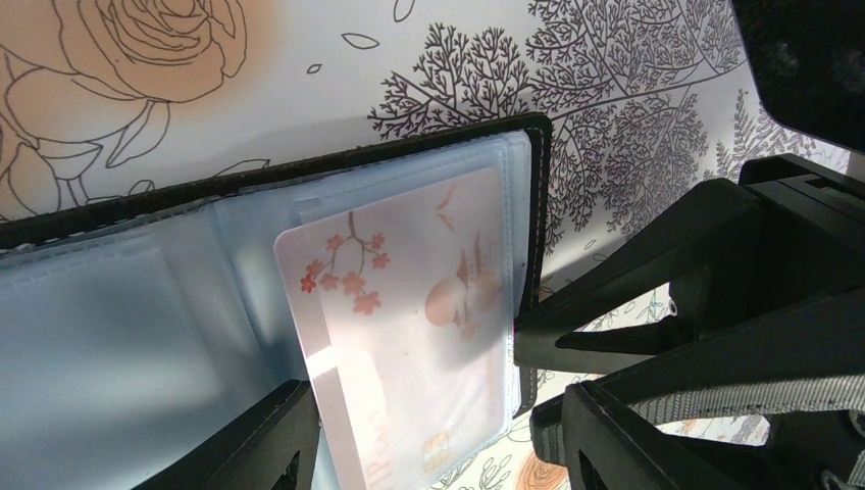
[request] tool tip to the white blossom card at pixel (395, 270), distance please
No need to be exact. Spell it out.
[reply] three centimetres
